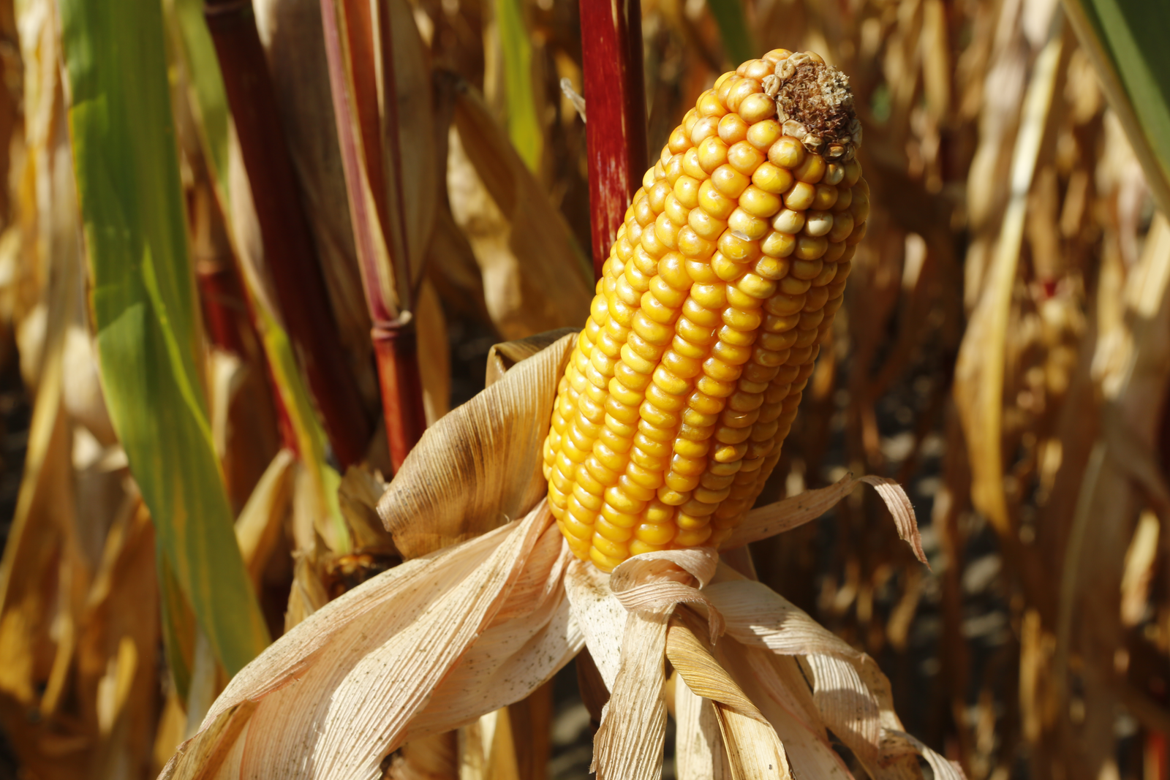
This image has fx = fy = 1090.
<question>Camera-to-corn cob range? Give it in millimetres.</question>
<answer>Approximately 299 mm.</answer>
